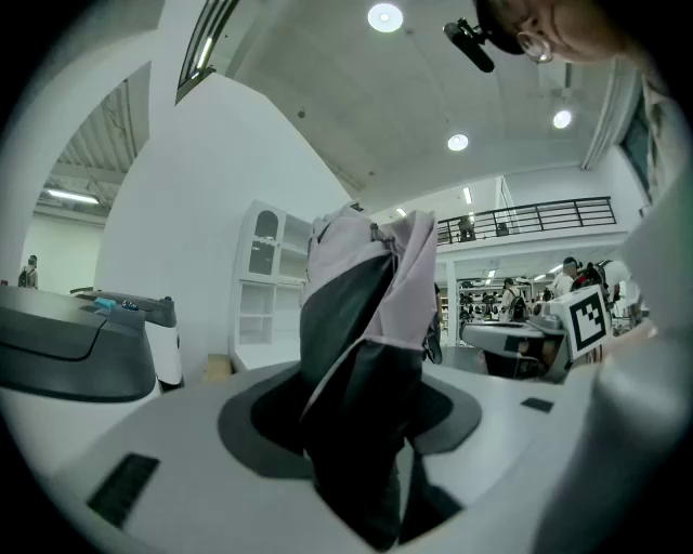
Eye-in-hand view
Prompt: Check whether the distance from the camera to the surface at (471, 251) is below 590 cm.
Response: Yep.

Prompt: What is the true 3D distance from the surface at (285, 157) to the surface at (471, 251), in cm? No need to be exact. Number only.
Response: 433

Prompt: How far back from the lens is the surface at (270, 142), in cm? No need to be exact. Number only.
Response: 142

